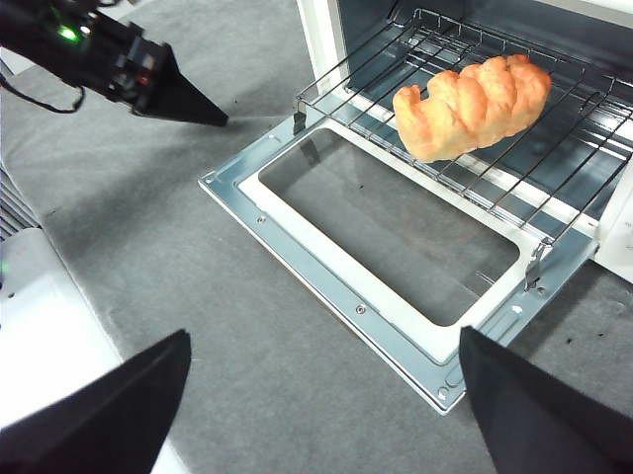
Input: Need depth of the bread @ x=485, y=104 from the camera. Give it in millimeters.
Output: Around 301 millimeters.
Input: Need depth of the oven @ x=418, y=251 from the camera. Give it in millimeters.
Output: Around 379 millimeters.
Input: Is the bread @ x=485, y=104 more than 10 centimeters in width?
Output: no
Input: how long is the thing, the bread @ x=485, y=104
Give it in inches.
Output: It's about 4.1 inches long.
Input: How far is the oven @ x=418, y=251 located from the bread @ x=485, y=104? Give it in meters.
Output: I get 0.132 meters.
